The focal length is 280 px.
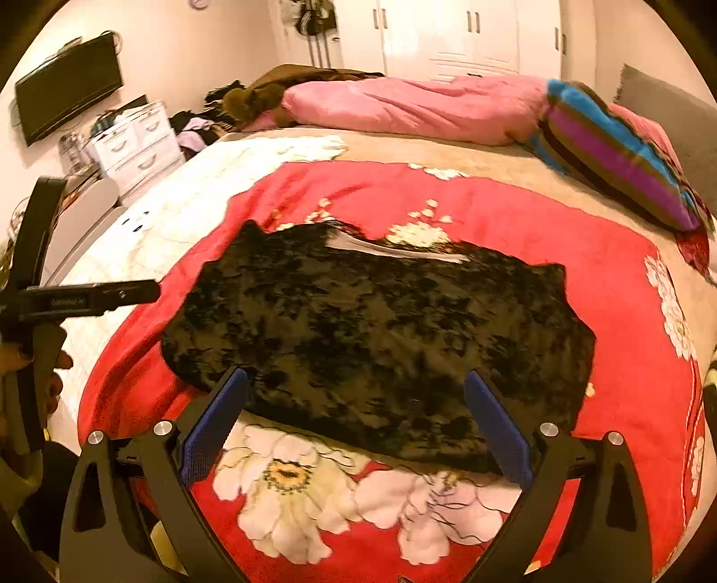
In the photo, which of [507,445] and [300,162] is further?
[300,162]

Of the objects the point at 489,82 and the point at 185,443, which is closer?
the point at 185,443

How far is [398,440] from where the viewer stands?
17.9 cm

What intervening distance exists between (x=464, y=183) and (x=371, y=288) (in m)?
0.312

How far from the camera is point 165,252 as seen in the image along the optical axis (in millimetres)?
427

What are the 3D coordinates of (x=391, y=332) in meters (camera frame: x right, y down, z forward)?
(0.029, 0.033, 0.228)

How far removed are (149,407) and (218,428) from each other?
23.9 centimetres

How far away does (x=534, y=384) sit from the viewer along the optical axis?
18.2cm

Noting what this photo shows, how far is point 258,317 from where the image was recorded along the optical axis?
25.6 cm

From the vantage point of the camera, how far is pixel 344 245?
35.2 cm

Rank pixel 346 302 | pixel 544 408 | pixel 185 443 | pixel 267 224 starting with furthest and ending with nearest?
pixel 267 224 → pixel 346 302 → pixel 544 408 → pixel 185 443

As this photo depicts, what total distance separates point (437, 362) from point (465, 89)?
2.530ft

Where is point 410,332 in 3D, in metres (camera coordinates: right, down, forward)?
(0.045, 0.033, 0.226)

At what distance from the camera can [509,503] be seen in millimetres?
144

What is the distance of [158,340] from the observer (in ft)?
0.923

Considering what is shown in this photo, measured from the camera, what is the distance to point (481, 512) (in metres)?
0.145

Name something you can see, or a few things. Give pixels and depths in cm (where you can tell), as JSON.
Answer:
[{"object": "blanket", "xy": [628, 314]}, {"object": "garment", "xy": [372, 337], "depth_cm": 22.8}]

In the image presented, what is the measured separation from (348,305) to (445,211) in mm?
242
